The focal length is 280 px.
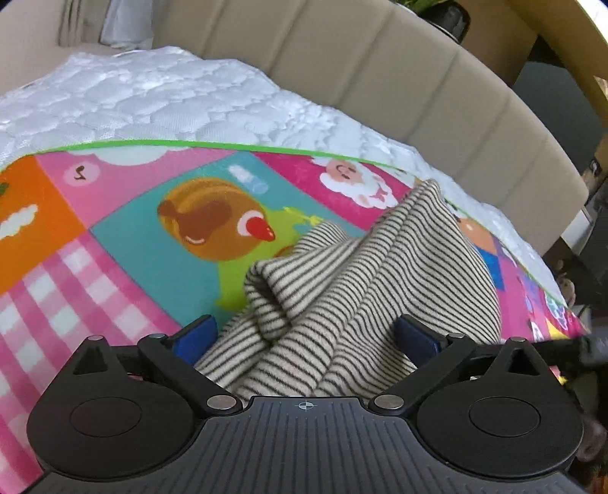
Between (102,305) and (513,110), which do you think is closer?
(102,305)

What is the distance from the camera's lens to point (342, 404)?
0.201 feet

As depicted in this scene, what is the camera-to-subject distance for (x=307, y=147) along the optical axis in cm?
38.6

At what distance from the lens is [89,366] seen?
0.070m

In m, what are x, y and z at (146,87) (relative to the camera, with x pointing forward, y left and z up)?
(0.329, 0.241, 0.249)

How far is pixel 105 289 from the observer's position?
13.3cm

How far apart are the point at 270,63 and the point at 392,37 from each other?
0.301 m

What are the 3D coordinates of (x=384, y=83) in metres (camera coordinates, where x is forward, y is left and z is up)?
(0.578, -0.191, 0.405)

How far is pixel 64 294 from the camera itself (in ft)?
0.380

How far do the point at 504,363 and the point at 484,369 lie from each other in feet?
0.046

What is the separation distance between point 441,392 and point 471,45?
1.290 meters

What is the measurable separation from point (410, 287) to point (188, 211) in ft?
0.528

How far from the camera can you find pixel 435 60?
521 millimetres

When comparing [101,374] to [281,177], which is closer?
[101,374]

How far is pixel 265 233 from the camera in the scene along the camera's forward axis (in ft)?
0.731

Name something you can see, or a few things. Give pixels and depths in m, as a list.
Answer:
- beige padded headboard [380,68]: 0.558 m
- white quilted mattress [151,99]: 0.312 m
- colourful cartoon play mat [95,212]: 0.156 m

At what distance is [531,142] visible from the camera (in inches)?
22.92

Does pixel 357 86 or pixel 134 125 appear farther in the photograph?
pixel 357 86
